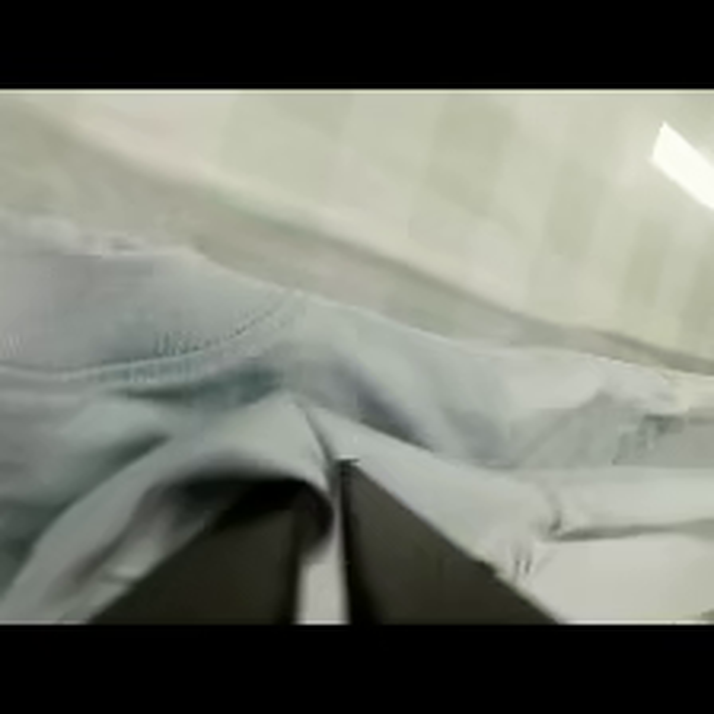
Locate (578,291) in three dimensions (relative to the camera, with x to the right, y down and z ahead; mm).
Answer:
(109, -35, 340)

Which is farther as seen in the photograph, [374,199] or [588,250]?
[588,250]

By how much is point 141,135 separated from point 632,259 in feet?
0.851

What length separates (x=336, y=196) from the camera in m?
0.236

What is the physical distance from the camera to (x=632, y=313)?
1.237 feet

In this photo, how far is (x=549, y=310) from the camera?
0.327 meters

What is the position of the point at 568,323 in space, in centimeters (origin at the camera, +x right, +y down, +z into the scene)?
(10.5, -2.0, 34.0)

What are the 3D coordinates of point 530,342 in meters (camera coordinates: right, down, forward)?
(0.084, -0.011, 0.324)

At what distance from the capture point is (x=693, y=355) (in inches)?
17.04

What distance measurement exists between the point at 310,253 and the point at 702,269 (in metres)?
0.280

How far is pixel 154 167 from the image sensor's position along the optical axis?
0.639 ft

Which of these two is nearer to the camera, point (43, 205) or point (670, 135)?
point (43, 205)

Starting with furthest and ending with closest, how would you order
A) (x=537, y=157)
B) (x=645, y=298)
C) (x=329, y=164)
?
(x=645, y=298), (x=537, y=157), (x=329, y=164)

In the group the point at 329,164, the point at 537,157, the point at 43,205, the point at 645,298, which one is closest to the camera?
the point at 43,205

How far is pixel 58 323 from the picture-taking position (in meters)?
0.183

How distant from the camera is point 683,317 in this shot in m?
0.415

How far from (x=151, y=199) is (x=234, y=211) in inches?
1.01

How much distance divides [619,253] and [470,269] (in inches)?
4.31

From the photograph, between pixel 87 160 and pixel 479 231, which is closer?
pixel 87 160

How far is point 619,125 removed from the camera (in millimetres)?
334

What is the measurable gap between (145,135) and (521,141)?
0.157 metres

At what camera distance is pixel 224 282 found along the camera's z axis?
211mm
